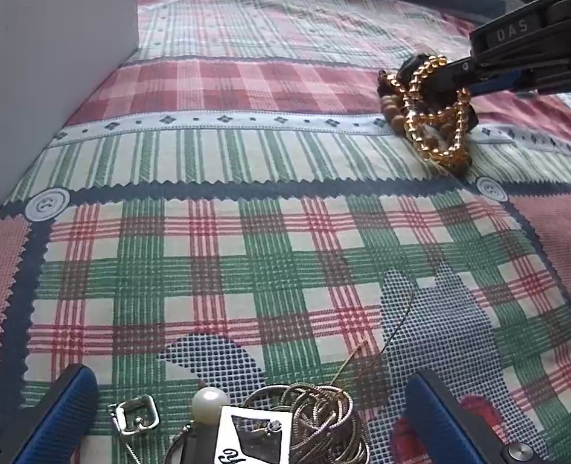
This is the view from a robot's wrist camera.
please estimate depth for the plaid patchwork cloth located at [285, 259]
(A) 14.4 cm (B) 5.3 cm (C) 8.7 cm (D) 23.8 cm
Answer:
(A)
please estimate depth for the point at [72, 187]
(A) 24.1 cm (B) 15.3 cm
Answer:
(B)
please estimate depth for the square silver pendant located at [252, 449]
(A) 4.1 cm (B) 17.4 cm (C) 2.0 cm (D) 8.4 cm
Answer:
(D)
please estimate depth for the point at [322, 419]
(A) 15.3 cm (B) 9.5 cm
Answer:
(B)
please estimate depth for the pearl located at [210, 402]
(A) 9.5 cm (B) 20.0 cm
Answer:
(A)
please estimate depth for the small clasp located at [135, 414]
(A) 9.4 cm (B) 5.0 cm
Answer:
(A)
